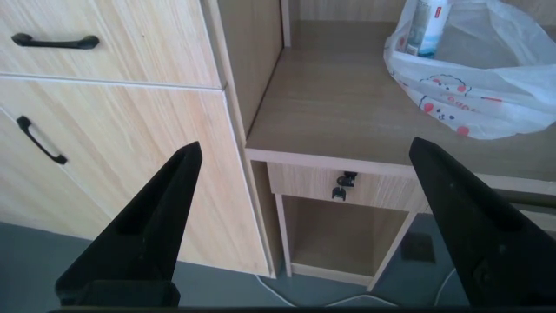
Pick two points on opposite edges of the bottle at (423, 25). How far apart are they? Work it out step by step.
True size: about 5.1 cm
Opposite edges: (411, 22), (442, 31)
Size in the image = sqrt((442 - 411)^2 + (31 - 22)^2) = 32 px
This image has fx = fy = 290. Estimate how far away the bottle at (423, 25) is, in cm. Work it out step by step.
Depth = focal length * true size / size in the image = 290 * 5.1 / 32 = 46.2 cm
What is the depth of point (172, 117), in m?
0.447
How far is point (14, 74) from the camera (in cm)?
44.7
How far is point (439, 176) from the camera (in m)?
0.107
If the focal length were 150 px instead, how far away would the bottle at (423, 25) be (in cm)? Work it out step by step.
Depth = focal length * true size / size in the image = 150 * 5.1 / 32 = 23.9 cm
